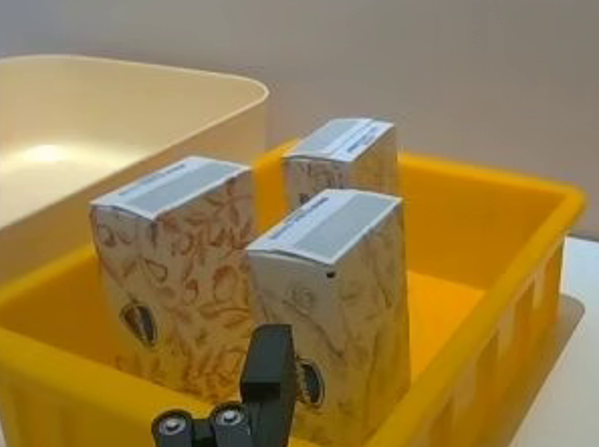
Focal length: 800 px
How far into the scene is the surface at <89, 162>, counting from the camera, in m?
About 0.651 metres from the camera.
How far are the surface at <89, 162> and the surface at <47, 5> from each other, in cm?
That's roughly 13.8 centimetres.
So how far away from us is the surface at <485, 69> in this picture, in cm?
I'd estimate 49.7 centimetres.
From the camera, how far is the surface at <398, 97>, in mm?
Depth: 537 millimetres.
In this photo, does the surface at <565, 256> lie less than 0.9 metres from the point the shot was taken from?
yes
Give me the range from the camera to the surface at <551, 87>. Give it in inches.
Looks like 18.8 inches.
